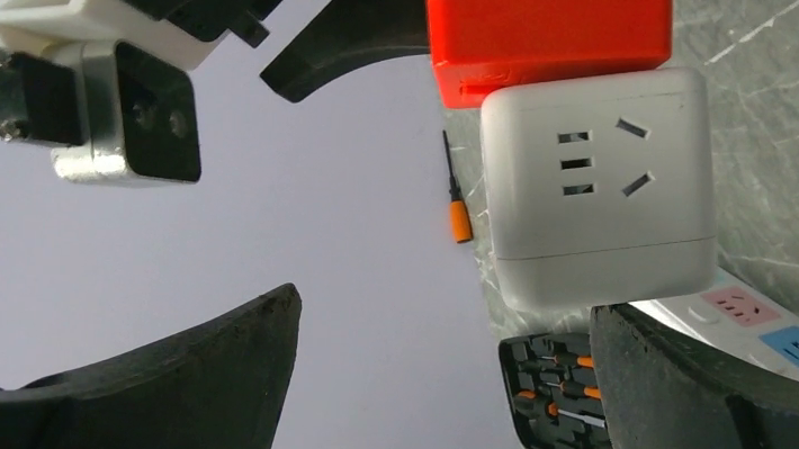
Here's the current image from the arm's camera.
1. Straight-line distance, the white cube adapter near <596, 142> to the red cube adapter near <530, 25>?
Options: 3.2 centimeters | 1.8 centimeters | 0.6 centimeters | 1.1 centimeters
3.2 centimeters
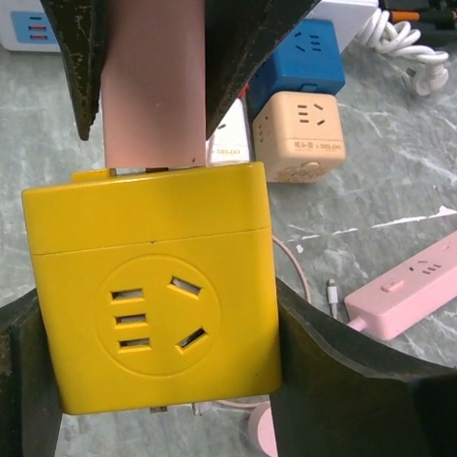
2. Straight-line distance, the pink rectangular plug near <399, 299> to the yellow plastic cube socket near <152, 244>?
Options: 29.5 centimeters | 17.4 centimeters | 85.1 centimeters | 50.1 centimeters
29.5 centimeters
